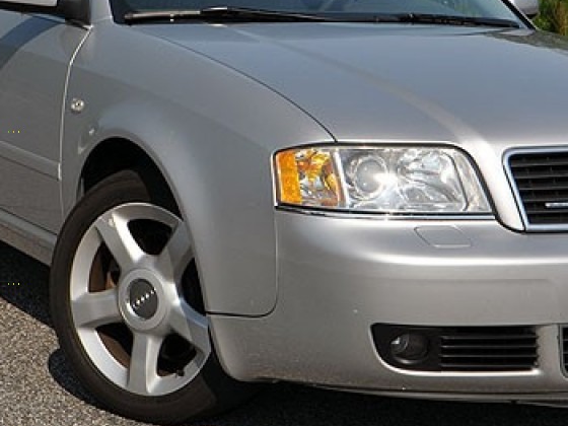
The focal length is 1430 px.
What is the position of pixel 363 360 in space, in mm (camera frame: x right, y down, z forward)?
(189, 350, 3404)

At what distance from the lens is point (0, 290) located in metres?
5.42

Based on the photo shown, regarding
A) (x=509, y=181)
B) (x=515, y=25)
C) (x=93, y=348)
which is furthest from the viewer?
(x=515, y=25)

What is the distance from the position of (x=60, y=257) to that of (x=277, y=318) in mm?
926

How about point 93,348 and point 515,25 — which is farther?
point 515,25

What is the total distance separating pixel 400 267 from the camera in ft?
10.7

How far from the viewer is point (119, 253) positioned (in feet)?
13.0

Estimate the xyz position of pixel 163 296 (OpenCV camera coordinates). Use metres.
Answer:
(-0.32, 0.22, 3.83)

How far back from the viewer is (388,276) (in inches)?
129

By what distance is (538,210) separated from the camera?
339 cm

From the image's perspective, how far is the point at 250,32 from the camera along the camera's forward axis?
4188mm

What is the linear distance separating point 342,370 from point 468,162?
581 mm

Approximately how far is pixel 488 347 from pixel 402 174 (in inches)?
18.0

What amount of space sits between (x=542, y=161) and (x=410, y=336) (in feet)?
1.72

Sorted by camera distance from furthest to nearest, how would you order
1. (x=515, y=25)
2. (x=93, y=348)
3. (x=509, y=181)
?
(x=515, y=25) > (x=93, y=348) > (x=509, y=181)

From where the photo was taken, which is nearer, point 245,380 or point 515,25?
point 245,380

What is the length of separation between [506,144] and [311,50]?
2.51ft

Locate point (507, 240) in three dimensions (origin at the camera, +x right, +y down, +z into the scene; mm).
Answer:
(521, 65, 3327)

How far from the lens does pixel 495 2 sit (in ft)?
16.9

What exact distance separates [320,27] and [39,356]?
1.37 m

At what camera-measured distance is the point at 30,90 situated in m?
4.51

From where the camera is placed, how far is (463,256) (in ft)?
10.8
